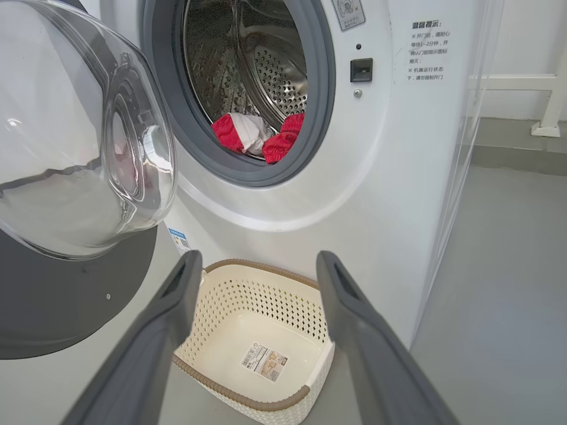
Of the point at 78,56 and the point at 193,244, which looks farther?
the point at 193,244

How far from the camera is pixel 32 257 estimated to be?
237 mm

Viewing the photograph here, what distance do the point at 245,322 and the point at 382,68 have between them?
541mm

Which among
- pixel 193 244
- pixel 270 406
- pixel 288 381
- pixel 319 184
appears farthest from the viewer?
pixel 193 244

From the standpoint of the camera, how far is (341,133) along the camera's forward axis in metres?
0.377

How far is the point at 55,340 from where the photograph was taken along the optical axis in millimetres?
251

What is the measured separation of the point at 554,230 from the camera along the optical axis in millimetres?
770

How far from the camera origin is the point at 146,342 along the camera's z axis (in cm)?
6.5

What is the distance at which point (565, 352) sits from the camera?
0.515 metres

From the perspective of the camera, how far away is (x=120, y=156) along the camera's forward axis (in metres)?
0.298

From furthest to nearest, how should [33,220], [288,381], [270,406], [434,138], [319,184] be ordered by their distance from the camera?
[288,381] > [319,184] > [270,406] > [434,138] > [33,220]

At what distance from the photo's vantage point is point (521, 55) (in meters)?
1.035

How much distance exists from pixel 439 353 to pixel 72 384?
0.748 m

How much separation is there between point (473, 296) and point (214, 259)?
575 mm

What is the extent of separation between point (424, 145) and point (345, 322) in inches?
11.08

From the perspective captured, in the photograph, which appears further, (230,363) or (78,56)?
(230,363)

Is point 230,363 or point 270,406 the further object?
point 230,363

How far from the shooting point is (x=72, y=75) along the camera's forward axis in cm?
25.5

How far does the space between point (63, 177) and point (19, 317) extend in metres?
0.129

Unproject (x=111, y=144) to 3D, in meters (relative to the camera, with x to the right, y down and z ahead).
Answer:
(-0.179, -0.072, 0.288)

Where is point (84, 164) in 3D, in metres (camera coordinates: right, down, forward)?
(-0.190, -0.047, 0.261)

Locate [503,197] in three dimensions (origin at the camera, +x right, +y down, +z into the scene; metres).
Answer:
(0.635, -0.042, 0.910)

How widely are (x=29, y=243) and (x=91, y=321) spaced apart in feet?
0.382
